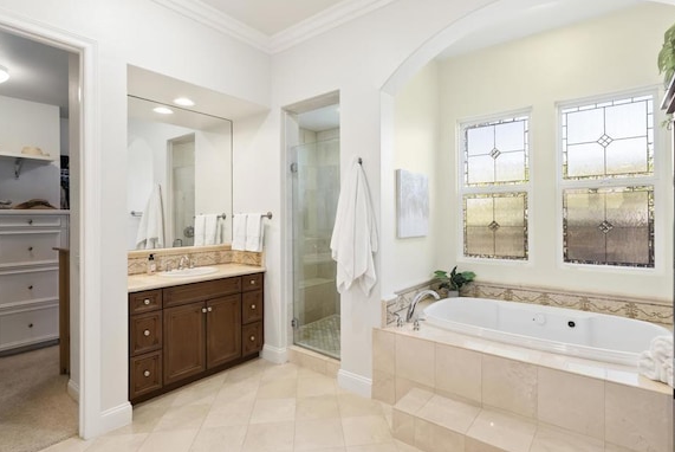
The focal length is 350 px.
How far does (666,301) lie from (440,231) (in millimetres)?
1825

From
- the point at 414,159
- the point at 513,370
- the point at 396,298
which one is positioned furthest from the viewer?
the point at 414,159

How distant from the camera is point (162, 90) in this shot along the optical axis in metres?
2.78

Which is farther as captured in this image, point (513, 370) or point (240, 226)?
point (240, 226)

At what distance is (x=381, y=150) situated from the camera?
249 cm

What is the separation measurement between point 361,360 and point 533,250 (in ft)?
6.06

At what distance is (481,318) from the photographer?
10.3 feet

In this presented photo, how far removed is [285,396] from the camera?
2571mm

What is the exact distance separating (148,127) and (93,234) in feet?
4.41

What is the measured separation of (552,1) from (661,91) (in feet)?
4.38

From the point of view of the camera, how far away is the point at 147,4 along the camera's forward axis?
238 cm

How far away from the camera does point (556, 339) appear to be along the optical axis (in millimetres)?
2772

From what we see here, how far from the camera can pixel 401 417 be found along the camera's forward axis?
80.4 inches

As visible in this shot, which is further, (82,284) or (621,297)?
(621,297)

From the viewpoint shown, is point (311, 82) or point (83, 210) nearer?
point (83, 210)

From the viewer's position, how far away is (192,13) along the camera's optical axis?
8.53 ft

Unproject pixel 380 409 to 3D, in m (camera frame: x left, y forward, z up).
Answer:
(-0.29, 2.38, -1.24)

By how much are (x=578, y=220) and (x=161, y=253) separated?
3.56 meters

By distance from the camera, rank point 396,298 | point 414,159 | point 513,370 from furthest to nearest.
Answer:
point 414,159 → point 396,298 → point 513,370

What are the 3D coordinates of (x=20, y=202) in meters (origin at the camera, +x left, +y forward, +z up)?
(3.36, 3.92, 0.25)

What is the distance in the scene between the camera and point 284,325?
316 centimetres

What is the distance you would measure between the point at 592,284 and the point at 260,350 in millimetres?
2904

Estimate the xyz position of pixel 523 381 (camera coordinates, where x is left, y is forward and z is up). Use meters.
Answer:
(-1.02, 1.90, -0.85)
